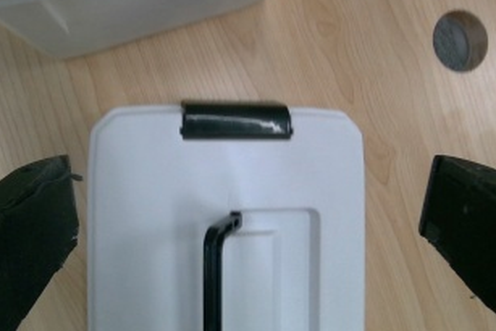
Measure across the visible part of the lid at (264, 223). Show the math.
Physical size ≈ 17.9 cm
Opposite edges: (89, 223), (364, 223)
Size in pixels = 364 - 89 = 275 px
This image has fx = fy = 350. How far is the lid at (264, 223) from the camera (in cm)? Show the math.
Distance = focal length × physical size / size in pixels = 350 × 17.9 / 275 = 22.8 cm
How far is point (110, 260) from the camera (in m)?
0.213
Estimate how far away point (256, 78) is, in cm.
24.7
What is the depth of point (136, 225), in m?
0.213
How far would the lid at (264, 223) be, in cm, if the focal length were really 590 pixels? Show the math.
Distance = focal length × physical size / size in pixels = 590 × 17.9 / 275 = 38.4 cm
